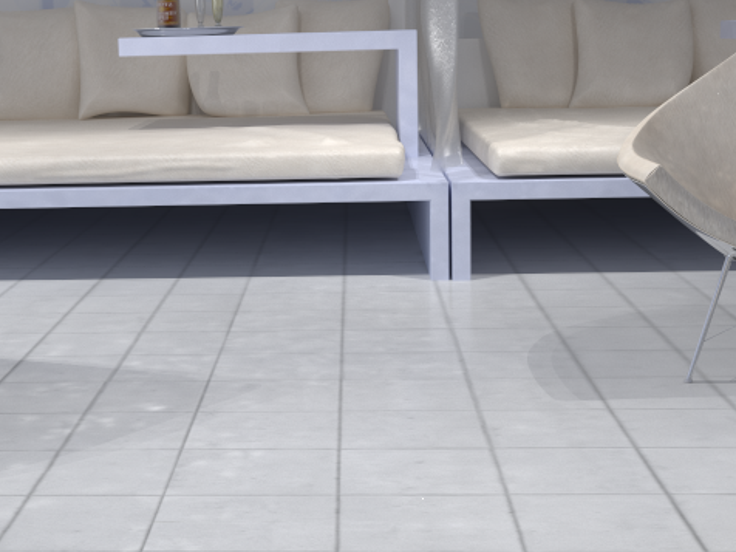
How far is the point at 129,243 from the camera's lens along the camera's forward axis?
4992 mm

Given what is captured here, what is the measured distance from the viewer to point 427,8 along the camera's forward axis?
4.14 metres

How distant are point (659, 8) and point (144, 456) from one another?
4099 mm

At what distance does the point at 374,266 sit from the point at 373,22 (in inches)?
73.3

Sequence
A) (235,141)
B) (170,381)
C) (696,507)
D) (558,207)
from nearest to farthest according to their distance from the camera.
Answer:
(696,507) → (170,381) → (235,141) → (558,207)

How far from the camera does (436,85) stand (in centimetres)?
413

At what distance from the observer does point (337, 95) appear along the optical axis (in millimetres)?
5924

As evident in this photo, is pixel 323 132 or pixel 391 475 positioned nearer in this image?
pixel 391 475

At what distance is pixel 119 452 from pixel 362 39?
8.63 ft

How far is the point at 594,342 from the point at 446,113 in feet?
3.49

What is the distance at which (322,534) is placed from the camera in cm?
212

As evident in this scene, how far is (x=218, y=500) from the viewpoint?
227cm

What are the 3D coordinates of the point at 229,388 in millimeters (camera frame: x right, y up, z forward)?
(-300, -244, 2961)

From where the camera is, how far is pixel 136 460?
2478mm

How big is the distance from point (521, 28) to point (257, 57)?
115cm

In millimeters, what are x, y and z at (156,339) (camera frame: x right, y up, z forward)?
(-533, -160, 3437)

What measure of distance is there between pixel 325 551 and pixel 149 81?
4.14 meters

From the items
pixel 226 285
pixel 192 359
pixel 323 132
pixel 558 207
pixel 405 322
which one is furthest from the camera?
pixel 558 207

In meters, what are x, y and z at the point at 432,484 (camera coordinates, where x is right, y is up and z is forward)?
(0.11, -0.35, 2.34)

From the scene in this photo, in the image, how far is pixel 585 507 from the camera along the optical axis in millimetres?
2235

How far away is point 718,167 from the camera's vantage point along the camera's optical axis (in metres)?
3.33

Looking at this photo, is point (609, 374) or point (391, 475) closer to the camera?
point (391, 475)

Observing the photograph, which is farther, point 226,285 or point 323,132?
point 323,132
